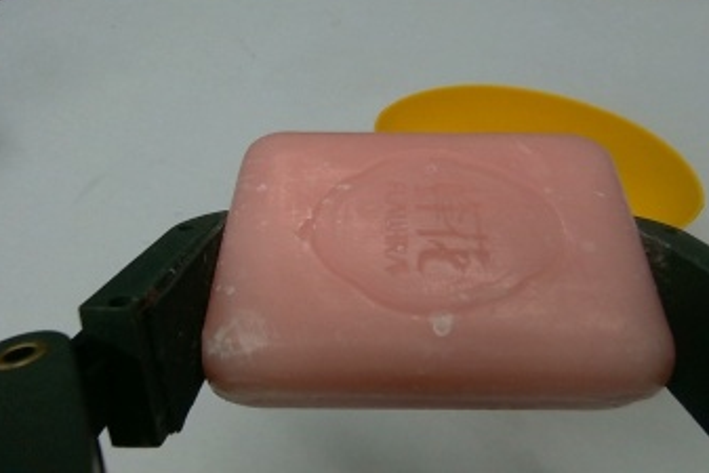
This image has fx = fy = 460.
If a spotlight crossed the photo starting at the left edge, would it light the yellow dish at 474,108 after or before lighting the centre? after
If this image were displayed mirrored, would the part of the yellow dish at 474,108 show up on the left or right half? left
